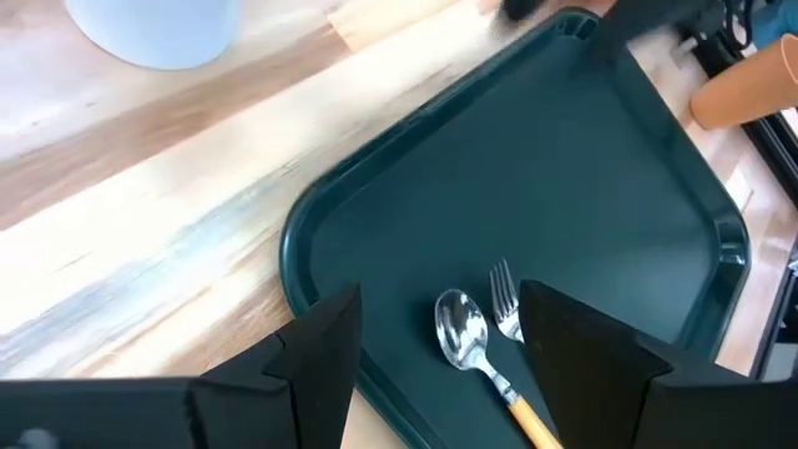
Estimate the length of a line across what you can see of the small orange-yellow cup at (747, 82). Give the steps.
Physical span ≈ 6.8 cm
Edges: (737, 64), (766, 113)
Span in pixels = √((766 - 737)² + (113 - 64)²) = 57 px
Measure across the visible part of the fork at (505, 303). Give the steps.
Physical span ≈ 5.7 cm
Edges: (499, 264), (510, 337)
Span in pixels = √((510 - 499)² + (337 - 264)²) = 74 px
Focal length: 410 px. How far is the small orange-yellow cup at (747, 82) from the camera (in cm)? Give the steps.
Depth = focal length · physical span / span in pixels = 410 · 6.8 / 57 = 48.9 cm
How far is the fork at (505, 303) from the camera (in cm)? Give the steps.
Depth = focal length · physical span / span in pixels = 410 · 5.7 / 74 = 31.6 cm
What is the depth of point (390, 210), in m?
0.292
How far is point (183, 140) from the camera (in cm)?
24.5
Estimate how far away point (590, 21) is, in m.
0.437
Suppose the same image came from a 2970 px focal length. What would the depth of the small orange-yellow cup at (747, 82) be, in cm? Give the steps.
Depth = focal length · physical span / span in pixels = 2970 · 6.8 / 57 = 354.3 cm
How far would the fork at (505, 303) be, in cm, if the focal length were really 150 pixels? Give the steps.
Depth = focal length · physical span / span in pixels = 150 · 5.7 / 74 = 11.6 cm
